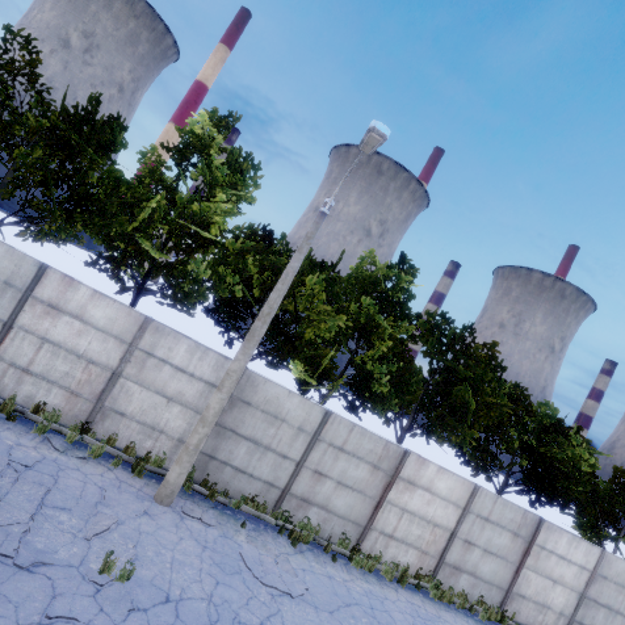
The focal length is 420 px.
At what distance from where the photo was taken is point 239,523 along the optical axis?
11806mm

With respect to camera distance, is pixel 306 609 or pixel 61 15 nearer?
pixel 306 609

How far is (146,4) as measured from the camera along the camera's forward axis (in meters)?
75.4

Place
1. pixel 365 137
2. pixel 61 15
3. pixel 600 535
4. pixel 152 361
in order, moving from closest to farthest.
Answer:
pixel 365 137 < pixel 152 361 < pixel 600 535 < pixel 61 15

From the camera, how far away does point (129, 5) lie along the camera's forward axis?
74.4m

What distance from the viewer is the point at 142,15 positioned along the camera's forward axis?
76.0 meters

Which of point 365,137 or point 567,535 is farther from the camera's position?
point 567,535

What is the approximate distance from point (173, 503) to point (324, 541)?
493 cm

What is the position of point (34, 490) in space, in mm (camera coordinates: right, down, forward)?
(-5616, 3617, 8823)

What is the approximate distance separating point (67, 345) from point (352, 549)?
10507 mm

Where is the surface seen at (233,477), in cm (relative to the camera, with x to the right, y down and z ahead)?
(-237, 499, 1288)

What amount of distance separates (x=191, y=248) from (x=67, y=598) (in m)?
11.0

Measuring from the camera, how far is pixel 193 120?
15.7m

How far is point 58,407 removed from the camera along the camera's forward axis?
12.0 m

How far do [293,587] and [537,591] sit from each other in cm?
1051

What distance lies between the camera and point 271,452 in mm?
13003

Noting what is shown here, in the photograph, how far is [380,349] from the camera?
53.4 ft

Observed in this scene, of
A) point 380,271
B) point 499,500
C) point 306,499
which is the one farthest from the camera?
point 380,271

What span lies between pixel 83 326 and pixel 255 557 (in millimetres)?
7710

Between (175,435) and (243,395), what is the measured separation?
225cm

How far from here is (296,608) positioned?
9.43m

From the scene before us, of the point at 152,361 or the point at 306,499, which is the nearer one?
the point at 152,361

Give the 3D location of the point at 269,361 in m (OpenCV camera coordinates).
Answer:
(-1.78, 2.11, 18.07)
